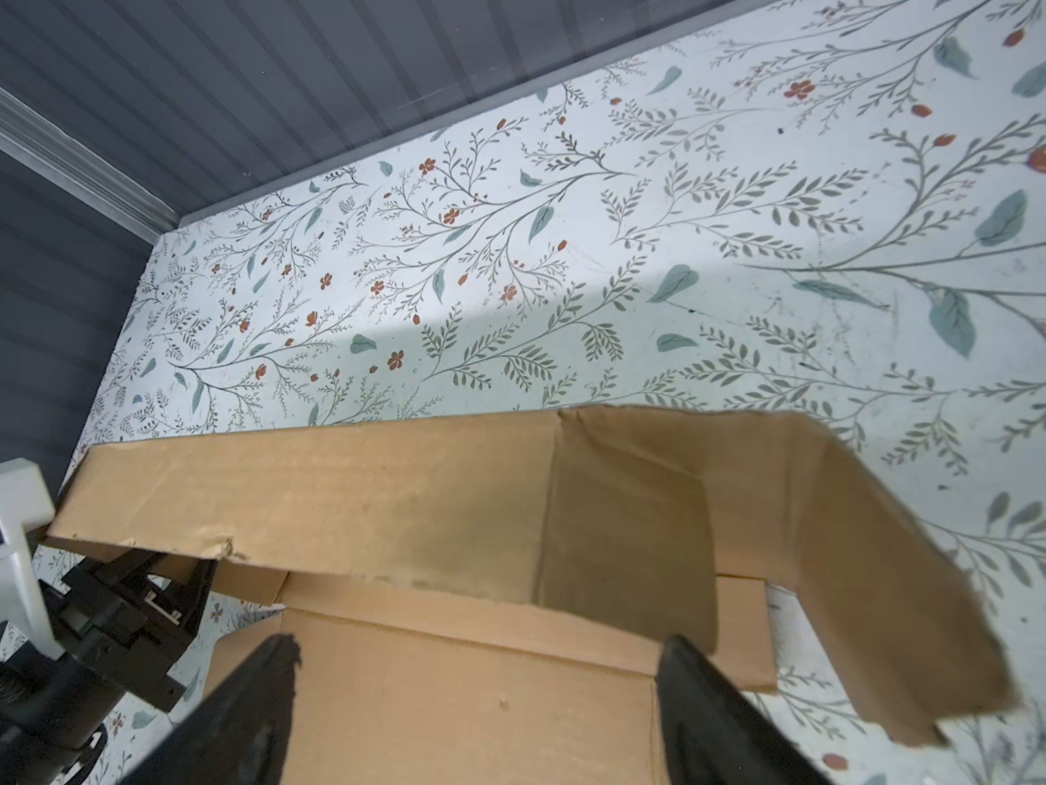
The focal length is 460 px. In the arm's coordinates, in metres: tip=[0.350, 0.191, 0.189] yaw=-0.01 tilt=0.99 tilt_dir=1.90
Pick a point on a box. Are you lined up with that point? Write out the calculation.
Box: pixel (502, 552)
Spot straight below the gripper: (628, 640)
Error right in the image ~ 0.005 m (measured parallel to the ground, though from here the point appears left of the landing spot)
Error up in the image ~ 0.020 m
Image right, in the arm's axes = (cos(yaw), sin(yaw)) = (cos(-0.01), sin(-0.01)) = (1.000, -0.010)
Image up, in the arm's axes = (-sin(yaw), cos(yaw)) = (0.010, 1.000)
Move = error right * image right + error up * image up = 0.005 * (1.000, -0.010) + 0.020 * (0.010, 1.000) = (0.005, 0.020) m
Goal = tip + move = (0.350, 0.191) + (0.005, 0.020) = (0.355, 0.211) m
Distance to move = sqrt(0.005**2 + 0.020**2) = 0.021 m
Lined up (within 0.02 m)? 0.021 >= 0.02, so no
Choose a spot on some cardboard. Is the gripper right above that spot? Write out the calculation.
Cardboard: pixel (588, 512)
Spot straight below the gripper: (628, 640)
Error right in the image ~ 0.024 m (measured parallel to the ground, though from here the point appears left of the landing spot)
Error up in the image ~ 0.029 m
Image right, in the arm's axes = (cos(yaw), sin(yaw)) = (cos(-0.01), sin(-0.01)) = (1.000, -0.010)
Image up, in the arm's axes = (-sin(yaw), cos(yaw)) = (0.010, 1.000)
Move = error right * image right + error up * image up = 0.024 * (1.000, -0.010) + 0.029 * (0.010, 1.000) = (0.024, 0.029) m
Goal = tip + move = (0.350, 0.191) + (0.024, 0.029) = (0.374, 0.220) m
Distance to move = sqrt(0.024**2 + 0.029**2) = 0.038 m
Lined up (within 0.02 m)? 0.038 >= 0.02, so no
